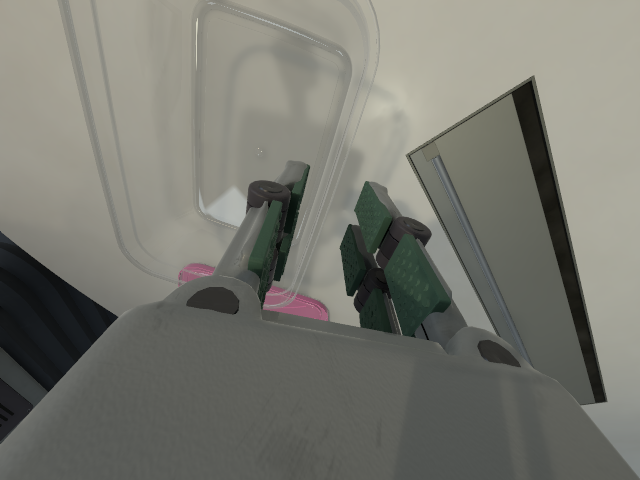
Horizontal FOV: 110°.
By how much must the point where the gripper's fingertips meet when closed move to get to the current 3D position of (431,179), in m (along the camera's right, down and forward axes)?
(0.098, -0.046, 0.077)

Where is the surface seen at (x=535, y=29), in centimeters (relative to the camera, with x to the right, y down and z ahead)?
(14.2, -13.8, 14.8)

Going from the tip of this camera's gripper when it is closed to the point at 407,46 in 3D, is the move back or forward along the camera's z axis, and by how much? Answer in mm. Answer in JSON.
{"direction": "forward", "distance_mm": 31}

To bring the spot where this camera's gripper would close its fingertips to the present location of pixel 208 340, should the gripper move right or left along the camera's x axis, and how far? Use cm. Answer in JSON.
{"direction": "left", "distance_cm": 1.9}

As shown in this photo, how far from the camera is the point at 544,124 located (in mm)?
174

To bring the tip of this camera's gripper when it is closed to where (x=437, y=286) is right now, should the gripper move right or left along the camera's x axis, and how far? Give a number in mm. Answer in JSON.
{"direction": "right", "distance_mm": 29}

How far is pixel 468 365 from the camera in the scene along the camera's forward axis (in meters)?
0.040

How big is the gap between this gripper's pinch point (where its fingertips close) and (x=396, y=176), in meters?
0.115

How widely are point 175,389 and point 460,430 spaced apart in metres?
0.037

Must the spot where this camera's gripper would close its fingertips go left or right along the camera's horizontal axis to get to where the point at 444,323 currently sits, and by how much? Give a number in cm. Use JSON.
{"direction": "right", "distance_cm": 2.9}

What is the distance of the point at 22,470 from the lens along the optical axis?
1.9cm

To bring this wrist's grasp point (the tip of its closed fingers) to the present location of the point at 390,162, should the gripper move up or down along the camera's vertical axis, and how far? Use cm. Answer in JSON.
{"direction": "up", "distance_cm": 6.0}

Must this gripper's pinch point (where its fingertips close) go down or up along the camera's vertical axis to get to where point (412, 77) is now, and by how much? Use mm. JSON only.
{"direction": "up", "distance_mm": 113}

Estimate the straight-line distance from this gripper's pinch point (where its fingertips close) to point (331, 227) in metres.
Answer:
0.116

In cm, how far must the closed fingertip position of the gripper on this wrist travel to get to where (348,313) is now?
21.9

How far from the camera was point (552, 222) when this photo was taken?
21.4 cm

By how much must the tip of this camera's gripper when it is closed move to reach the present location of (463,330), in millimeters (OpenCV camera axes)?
(28, 29, -79)

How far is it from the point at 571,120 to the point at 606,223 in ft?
0.369

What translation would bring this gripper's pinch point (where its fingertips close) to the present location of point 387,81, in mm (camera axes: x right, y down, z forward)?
(48, -112, 43)

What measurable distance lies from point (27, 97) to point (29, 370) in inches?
19.52
